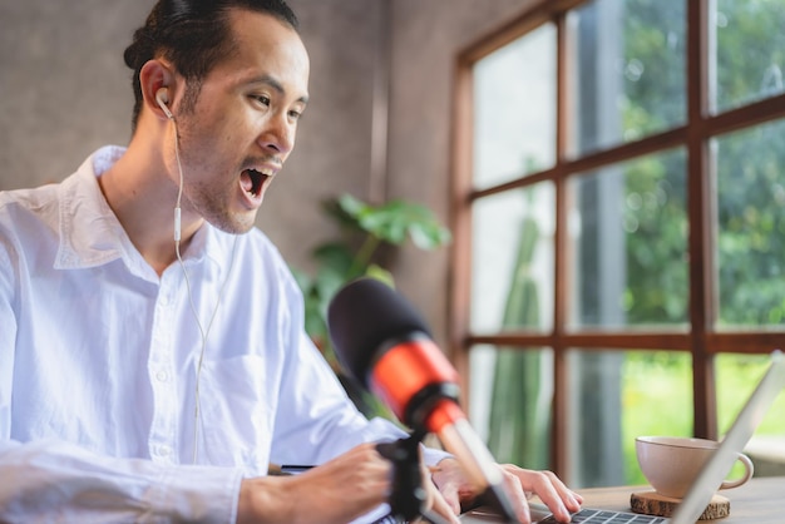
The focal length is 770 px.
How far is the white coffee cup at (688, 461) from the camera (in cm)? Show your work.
Opposite edges: (638, 464), (753, 469)
Actual span parallel to the image plane ≈ 14.9 cm
Apparent span = √((753 − 638)² + (469 − 464)²) = 115 px
Distance = focal length × actual span / apparent span = 770 × 14.9 / 115 = 99.8 cm
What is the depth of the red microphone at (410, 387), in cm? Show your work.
Opposite edges: (342, 287), (517, 523)
Actual span parallel to the image plane ≈ 22.5 cm
Apparent span = √((517 − 342)² + (523 − 287)²) = 294 px
Distance = focal length × actual span / apparent span = 770 × 22.5 / 294 = 58.9 cm
